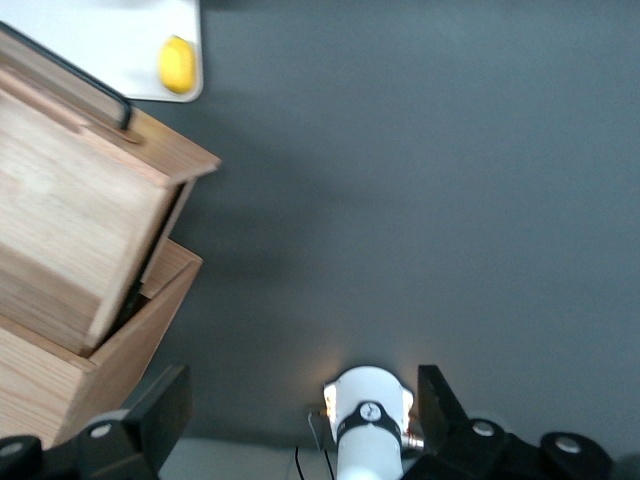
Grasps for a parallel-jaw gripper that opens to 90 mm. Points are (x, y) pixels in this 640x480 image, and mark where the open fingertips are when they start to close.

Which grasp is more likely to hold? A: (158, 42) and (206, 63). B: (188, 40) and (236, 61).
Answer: A

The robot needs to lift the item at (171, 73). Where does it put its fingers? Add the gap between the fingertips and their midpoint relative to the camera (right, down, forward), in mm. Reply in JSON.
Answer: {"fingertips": [[156, 60], [204, 70]], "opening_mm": 78, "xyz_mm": [-230, -279, 609]}

